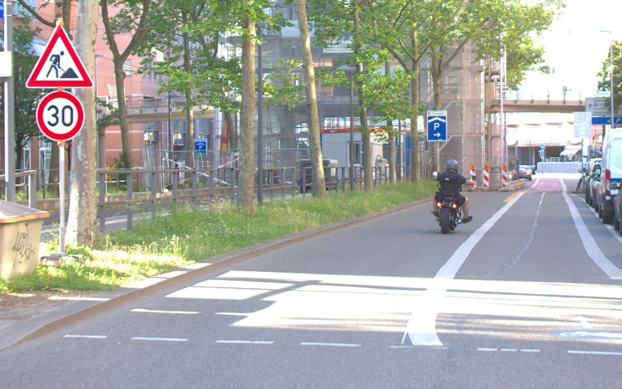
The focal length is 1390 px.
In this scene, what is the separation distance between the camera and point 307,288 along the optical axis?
16839 mm

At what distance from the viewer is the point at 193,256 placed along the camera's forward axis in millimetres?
19213

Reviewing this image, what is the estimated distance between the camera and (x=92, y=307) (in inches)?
534

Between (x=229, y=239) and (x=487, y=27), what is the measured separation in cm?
5347

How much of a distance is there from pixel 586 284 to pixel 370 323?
18.5 ft

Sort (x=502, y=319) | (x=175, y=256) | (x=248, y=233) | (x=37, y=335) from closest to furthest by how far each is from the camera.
(x=37, y=335) → (x=502, y=319) → (x=175, y=256) → (x=248, y=233)

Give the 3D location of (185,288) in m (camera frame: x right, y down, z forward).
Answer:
(-1.50, 1.12, 16.72)

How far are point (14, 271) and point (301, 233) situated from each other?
12.3 metres

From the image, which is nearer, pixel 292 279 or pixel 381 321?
pixel 381 321

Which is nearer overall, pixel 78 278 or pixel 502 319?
pixel 502 319

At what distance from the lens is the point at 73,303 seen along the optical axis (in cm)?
1401

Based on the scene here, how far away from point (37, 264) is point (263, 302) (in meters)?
2.53

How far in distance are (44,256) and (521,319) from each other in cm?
544

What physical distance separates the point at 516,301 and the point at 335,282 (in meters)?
2.90

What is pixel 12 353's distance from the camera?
10907 mm

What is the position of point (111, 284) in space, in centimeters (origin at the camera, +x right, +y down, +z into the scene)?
(-222, 99, 1555)

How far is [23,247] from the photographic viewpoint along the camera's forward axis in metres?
14.8

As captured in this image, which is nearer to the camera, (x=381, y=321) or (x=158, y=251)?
(x=381, y=321)

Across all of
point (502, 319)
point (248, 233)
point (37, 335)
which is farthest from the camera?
point (248, 233)

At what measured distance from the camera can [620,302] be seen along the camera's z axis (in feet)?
51.6

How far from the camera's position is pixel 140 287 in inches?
618

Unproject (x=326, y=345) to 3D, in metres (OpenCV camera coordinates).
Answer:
(0.13, 1.26, 11.67)

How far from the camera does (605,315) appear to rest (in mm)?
14262
